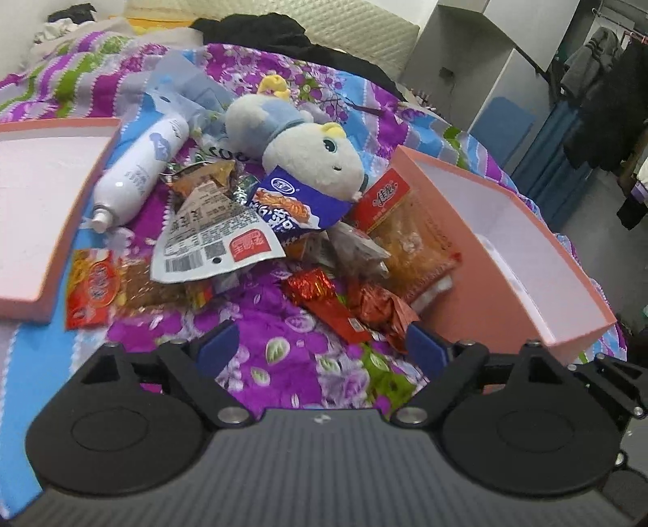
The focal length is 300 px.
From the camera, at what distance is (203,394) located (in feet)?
0.216

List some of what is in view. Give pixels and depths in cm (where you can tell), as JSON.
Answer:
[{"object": "orange bag", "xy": [409, 239], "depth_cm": 33.7}, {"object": "shallow pink lid", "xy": [44, 190]}, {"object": "plush toy", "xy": [307, 158], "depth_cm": 34.7}, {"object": "white packet", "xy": [218, 239], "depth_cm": 25.9}, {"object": "white bottle", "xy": [141, 170], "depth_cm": 27.8}, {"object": "blue packet", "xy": [287, 206], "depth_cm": 31.7}]

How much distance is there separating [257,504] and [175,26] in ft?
6.023

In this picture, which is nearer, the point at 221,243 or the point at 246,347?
the point at 246,347

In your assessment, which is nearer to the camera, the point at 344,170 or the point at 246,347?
the point at 246,347

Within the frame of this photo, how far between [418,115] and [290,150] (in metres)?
0.535

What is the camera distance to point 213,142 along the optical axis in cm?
43.1

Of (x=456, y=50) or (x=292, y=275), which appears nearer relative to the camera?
(x=292, y=275)

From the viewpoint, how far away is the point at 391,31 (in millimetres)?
1540

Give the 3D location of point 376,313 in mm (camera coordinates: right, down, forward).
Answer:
(53, 60, 299)

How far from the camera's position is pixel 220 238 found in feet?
0.853

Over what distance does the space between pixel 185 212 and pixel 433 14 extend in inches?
86.64

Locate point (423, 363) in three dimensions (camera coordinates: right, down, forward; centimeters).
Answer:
(4.6, 4.9, 12.7)

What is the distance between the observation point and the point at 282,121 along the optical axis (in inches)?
14.76

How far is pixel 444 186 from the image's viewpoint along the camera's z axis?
483 mm

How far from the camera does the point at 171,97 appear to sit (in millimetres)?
387

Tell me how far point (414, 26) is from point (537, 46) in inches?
34.50

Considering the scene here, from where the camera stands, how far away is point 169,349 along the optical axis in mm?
87
